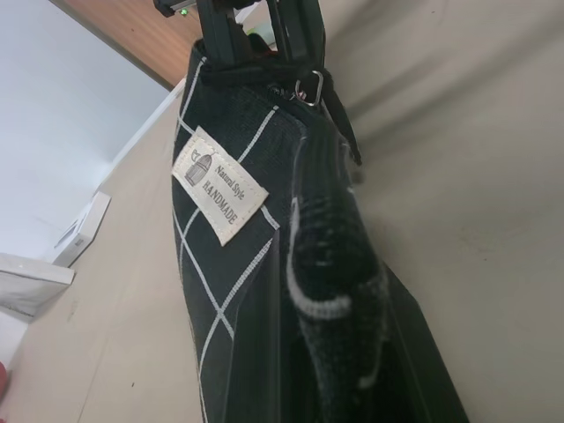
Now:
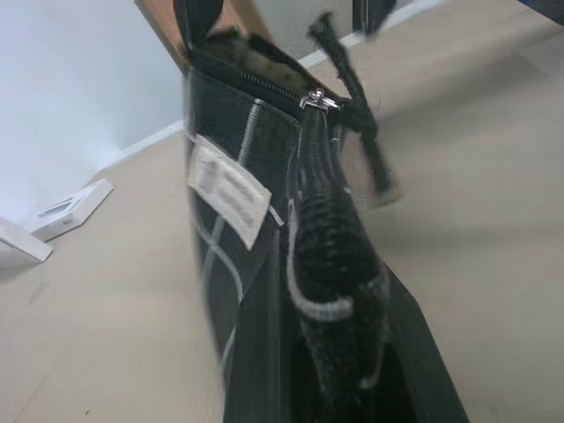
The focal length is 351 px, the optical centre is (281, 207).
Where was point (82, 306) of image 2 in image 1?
[109, 308]
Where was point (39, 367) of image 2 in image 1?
[89, 370]
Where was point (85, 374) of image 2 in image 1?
[124, 362]
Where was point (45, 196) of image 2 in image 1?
[55, 228]
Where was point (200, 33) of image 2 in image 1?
moved
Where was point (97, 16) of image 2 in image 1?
[36, 38]
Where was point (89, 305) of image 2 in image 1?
[115, 305]
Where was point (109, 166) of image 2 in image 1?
[104, 181]
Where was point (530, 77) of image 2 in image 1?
out of view
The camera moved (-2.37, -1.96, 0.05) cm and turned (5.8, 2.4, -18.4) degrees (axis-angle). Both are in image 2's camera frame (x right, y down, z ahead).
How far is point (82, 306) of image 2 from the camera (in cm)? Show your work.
In image 1: (109, 308)
Lens distortion: small
With the camera's turn undone = (109, 308) rotated by (-5.8, -2.4, 18.4) degrees = (55, 284)
Parallax in x = 55 − 82 = -27 px
Pixels from centre = 55 − 281 = -226 px
Depth = (focal length × move right − pixels from centre × move ahead) / parallax = (351 × (-2.37) − (-226) × 0.05) / (-27) = (-831.87 − (-11.3)) / (-27) = -820.57 / (-27) = 30.4 cm
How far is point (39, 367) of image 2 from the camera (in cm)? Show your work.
In image 1: (89, 370)
Lens distortion: small
With the camera's turn undone = (89, 370) rotated by (-5.8, -2.4, 18.4) degrees = (9, 342)
Parallax in x = 9 − 39 = -30 px
Pixels from centre = 9 − 281 = -272 px
Depth = (focal length × move right − pixels from centre × move ahead) / parallax = (351 × (-2.37) − (-272) × 0.05) / (-30) = (-831.87 − (-13.6)) / (-30) = -818.27 / (-30) = 27.3 cm
